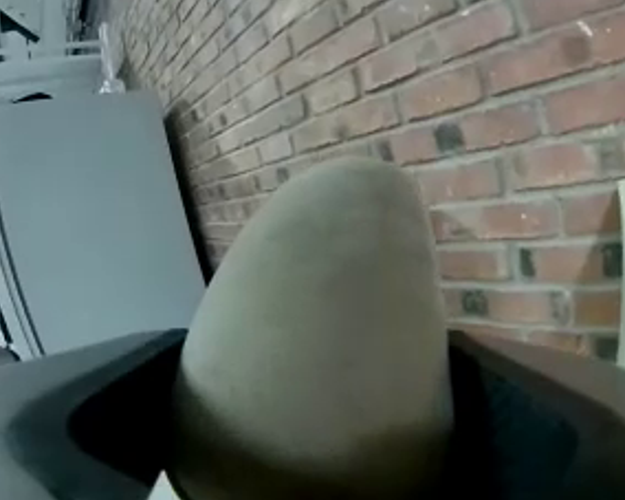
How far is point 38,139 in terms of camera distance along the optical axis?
67.9 cm

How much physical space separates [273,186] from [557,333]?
0.586 m

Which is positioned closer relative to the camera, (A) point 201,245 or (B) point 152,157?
(B) point 152,157

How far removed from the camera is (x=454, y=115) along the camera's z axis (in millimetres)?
385

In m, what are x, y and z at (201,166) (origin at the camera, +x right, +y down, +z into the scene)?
(-0.345, -0.249, 0.965)

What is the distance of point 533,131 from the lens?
1.055 feet

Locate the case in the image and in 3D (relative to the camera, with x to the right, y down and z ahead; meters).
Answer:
[318, 355], at (0.001, 0.025, 0.079)

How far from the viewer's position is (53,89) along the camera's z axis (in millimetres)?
1290

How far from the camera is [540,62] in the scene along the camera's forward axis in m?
0.283

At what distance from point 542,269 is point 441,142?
0.694ft

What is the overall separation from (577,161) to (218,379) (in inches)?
15.89

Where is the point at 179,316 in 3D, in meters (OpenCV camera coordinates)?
(-0.401, 0.211, 0.990)

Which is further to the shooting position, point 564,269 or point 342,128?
point 342,128

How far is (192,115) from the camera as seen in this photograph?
35.70 inches

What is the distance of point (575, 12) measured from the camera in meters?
0.232

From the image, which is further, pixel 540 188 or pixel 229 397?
pixel 540 188

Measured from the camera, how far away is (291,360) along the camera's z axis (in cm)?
7.9

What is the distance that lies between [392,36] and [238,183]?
1.808 feet
